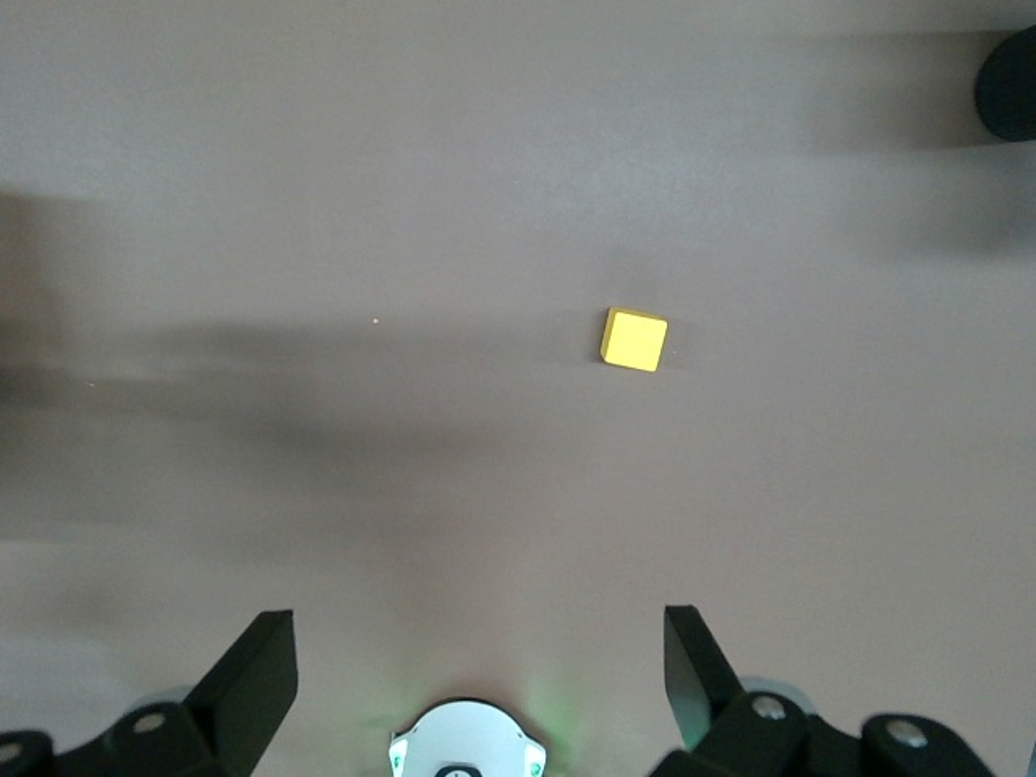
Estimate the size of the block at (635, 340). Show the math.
Actual size ≈ 5.6 cm
Endpoints: (604, 333), (662, 346)
Apparent size = √((662 - 604)² + (346 - 333)²) = 59 px
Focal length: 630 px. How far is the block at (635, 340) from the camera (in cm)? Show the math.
Depth = focal length · actual size / apparent size = 630 · 5.6 / 59 = 59.8 cm
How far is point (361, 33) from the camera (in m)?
0.576
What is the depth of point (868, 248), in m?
0.610
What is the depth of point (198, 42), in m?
0.582
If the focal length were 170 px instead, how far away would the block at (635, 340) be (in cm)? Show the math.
Depth = focal length · actual size / apparent size = 170 · 5.6 / 59 = 16.1 cm
